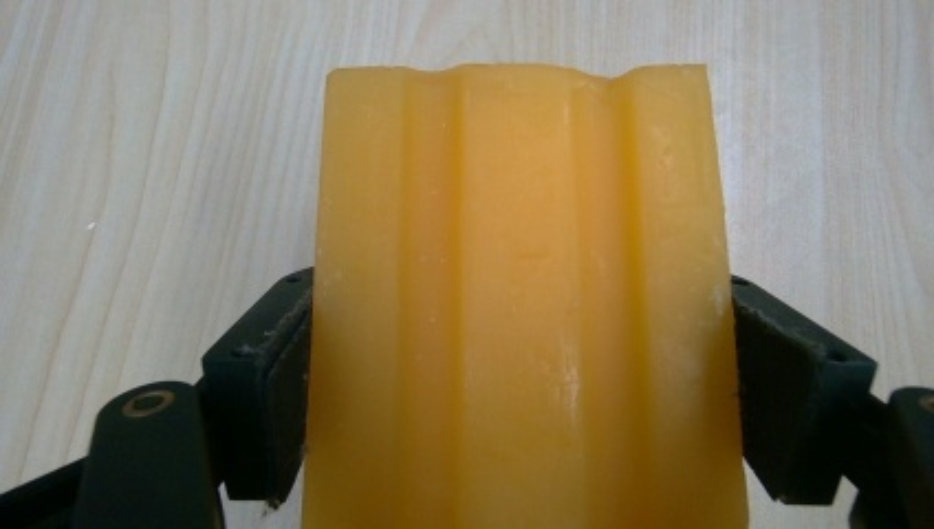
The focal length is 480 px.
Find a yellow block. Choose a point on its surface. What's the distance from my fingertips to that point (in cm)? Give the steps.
Where the fingertips would meet: pixel (507, 296), depth: about 11.4 cm
Yellow block: pixel (518, 309), depth: about 7.3 cm
Forward = object depth - fingertip depth = 7.3 - 11.4 = -4.1 cm
Right of the fingertips: about -0.2 cm
Down from the fingertips: about -0.1 cm
Straight-line distance = sqrt(forward^2 + right^2 + down^2) = sqrt((-4.1)^2 + (-0.2)^2 + (-0.1)^2) = 4.1 cm
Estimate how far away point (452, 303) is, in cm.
7.4
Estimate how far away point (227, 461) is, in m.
0.068
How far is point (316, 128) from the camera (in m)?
0.178
